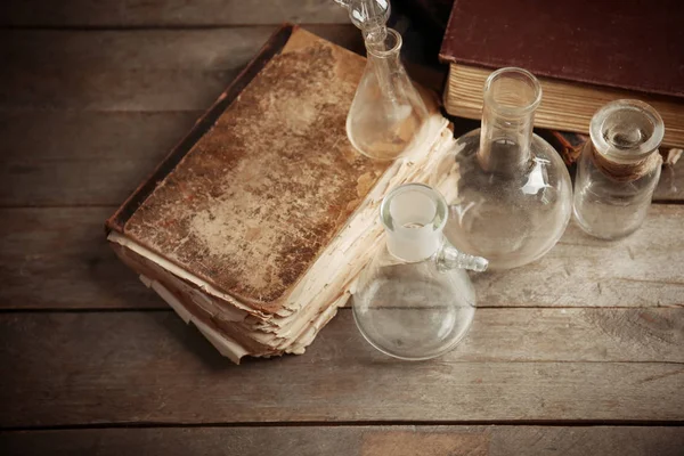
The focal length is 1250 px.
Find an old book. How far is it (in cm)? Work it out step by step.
Pixel: (268, 204)
Edges: (196, 324), (353, 54)
Span in pixels = √((353 − 196)² + (324 − 54)²) = 312 px
Real span ≈ 22.2 cm
Depth = focal length × real span ÷ span in pixels = 1250 × 22.2 ÷ 312 = 88.9 cm
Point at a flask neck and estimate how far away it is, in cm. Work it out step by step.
Pixel: (507, 121)
Edges: (501, 173), (515, 68)
Span in pixels = √((515 − 501)² + (173 − 68)²) = 106 px
Real span ≈ 6.8 cm
Depth = focal length × real span ÷ span in pixels = 1250 × 6.8 ÷ 106 = 80.2 cm
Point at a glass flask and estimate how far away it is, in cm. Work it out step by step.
Pixel: (506, 179)
Edges: (504, 268), (511, 67)
Span in pixels = √((511 − 504)² + (268 − 67)²) = 201 px
Real span ≈ 13.7 cm
Depth = focal length × real span ÷ span in pixels = 1250 × 13.7 ÷ 201 = 85.2 cm
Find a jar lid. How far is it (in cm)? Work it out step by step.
Pixel: (626, 130)
Edges: (589, 133), (664, 128)
Span in pixels = √((664 − 589)² + (133 − 128)²) = 75 px
Real span ≈ 4.9 cm
Depth = focal length × real span ÷ span in pixels = 1250 × 4.9 ÷ 75 = 81.7 cm
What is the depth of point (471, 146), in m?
0.848
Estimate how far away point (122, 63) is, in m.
1.038
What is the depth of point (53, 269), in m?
0.951
